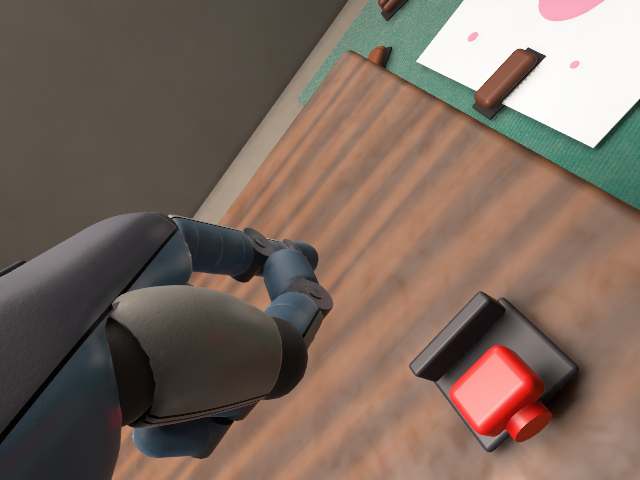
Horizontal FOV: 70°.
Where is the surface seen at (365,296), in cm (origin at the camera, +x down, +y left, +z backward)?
(5.6, -4.5, -45.6)

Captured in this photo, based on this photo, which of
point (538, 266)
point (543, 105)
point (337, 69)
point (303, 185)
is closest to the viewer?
point (538, 266)

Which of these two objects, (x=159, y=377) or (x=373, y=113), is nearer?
(x=159, y=377)

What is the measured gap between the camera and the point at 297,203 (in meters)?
0.59

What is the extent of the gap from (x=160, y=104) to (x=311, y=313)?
2.14 m

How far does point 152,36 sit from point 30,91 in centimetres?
52.4

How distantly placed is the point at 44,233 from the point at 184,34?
1124 mm

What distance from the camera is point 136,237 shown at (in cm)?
9.9

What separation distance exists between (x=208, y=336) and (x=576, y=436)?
0.30 metres

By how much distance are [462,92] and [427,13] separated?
452mm

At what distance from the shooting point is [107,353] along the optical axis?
0.230ft

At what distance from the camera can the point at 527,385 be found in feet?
0.88

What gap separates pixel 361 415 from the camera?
0.41 meters

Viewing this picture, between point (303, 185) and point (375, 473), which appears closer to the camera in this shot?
point (375, 473)

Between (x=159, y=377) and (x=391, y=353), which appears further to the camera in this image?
(x=391, y=353)

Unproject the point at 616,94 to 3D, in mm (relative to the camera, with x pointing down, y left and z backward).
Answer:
(-338, -688, -1070)

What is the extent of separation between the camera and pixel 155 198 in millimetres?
2285

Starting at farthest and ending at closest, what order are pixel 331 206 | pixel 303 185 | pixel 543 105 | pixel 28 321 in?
pixel 543 105 → pixel 303 185 → pixel 331 206 → pixel 28 321

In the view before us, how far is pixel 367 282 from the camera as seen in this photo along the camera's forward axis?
0.46m

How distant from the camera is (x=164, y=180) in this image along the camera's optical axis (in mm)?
2252

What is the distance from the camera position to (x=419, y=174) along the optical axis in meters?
0.47

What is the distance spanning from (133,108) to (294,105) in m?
0.71

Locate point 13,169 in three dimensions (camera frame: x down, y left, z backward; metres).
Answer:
(-0.298, 1.297, -1.951)
